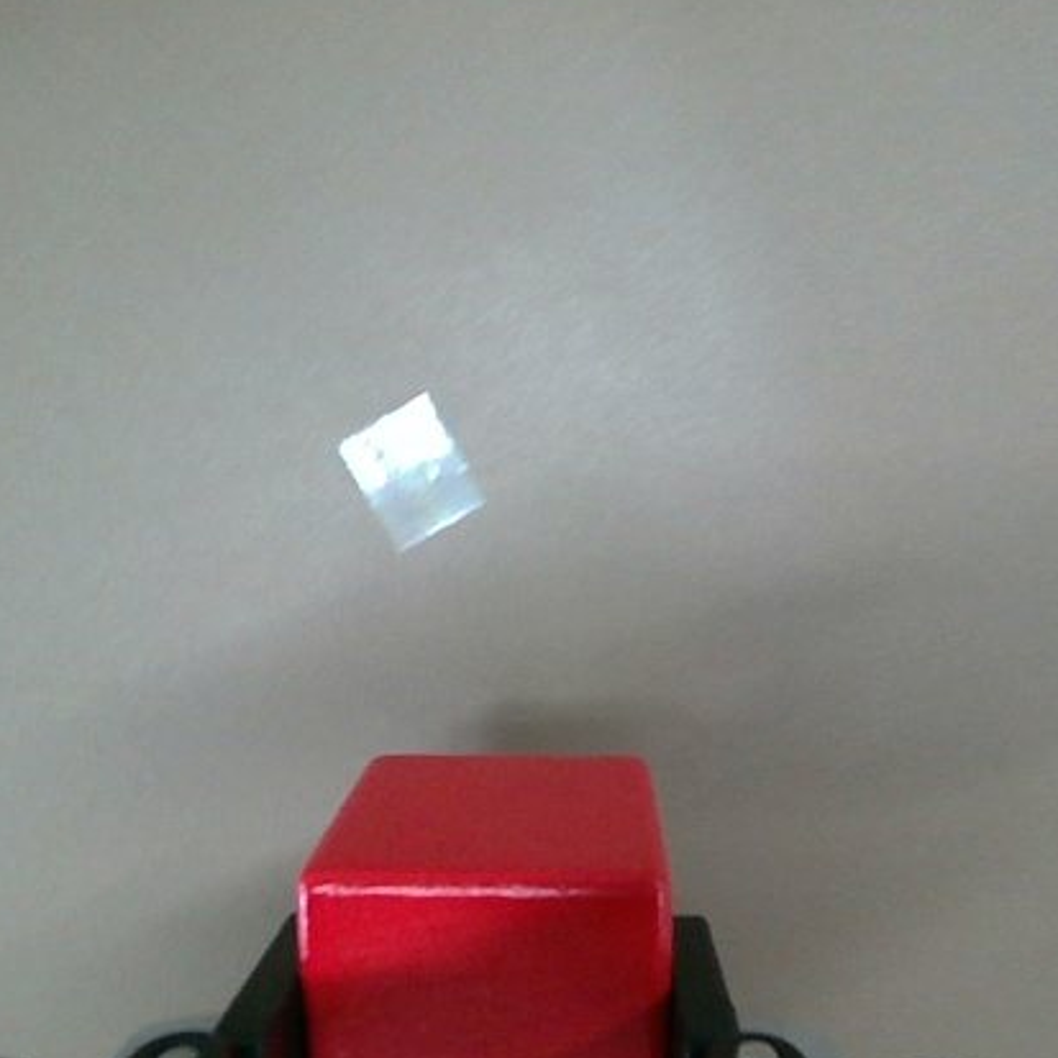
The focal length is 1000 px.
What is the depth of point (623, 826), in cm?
14.6
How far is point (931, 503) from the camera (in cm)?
24.0
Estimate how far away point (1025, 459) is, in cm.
24.0
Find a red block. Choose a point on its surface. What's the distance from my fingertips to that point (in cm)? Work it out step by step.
Where the fingertips would meet: pixel (493, 968), depth ≈ 16.4 cm
Red block: pixel (482, 895), depth ≈ 13.1 cm
Forward = object depth - fingertip depth = 13.1 - 16.4 = -3.3 cm
Right of the fingertips ≈ 0.1 cm
Down from the fingertips ≈ -2.2 cm
Total distance = √(forward² + right² + down²) = √((-3.3)² + 0.1² + (-2.2)²) = 4.0 cm
